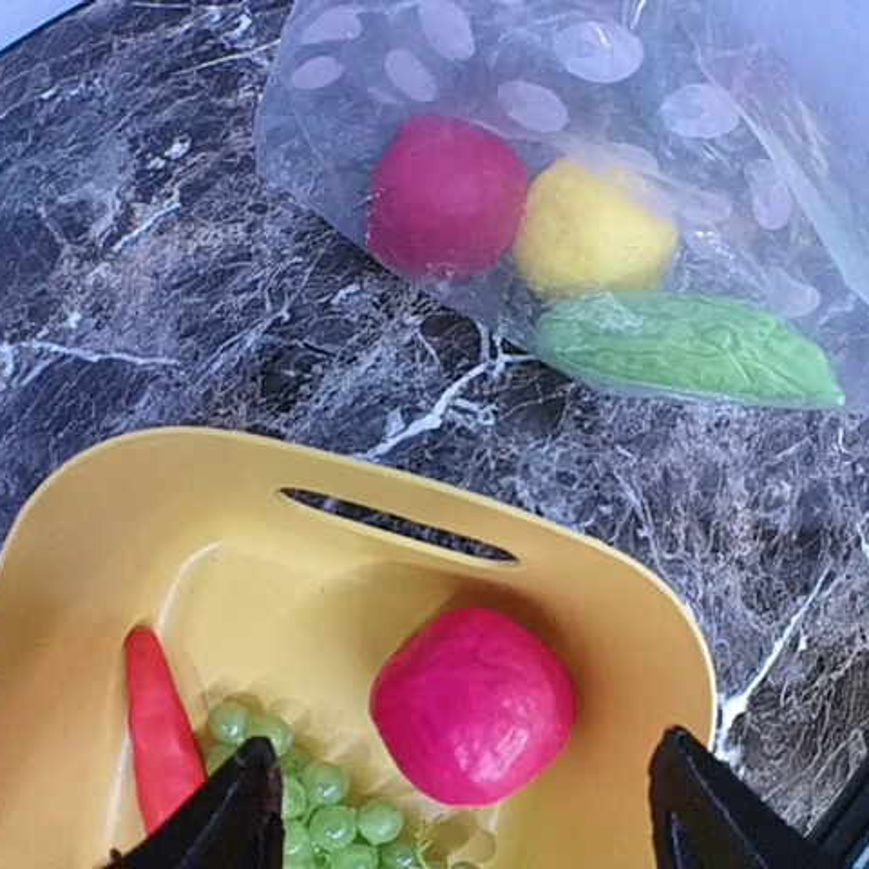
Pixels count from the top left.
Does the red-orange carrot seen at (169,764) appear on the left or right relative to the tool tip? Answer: left
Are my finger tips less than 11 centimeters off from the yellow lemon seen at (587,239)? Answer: No.
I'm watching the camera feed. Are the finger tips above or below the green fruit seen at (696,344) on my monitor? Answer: Below.
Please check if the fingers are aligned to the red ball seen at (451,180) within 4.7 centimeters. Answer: No.
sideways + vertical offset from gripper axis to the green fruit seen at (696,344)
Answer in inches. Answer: right by 3.2; up by 1.3
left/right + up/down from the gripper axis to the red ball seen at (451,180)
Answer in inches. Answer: left by 0.2; up by 3.4
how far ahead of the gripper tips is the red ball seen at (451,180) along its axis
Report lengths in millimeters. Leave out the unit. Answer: 194
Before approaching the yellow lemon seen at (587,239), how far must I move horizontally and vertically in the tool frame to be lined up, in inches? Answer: right by 1.9; up by 2.5
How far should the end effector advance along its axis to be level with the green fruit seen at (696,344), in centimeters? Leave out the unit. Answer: 14.0
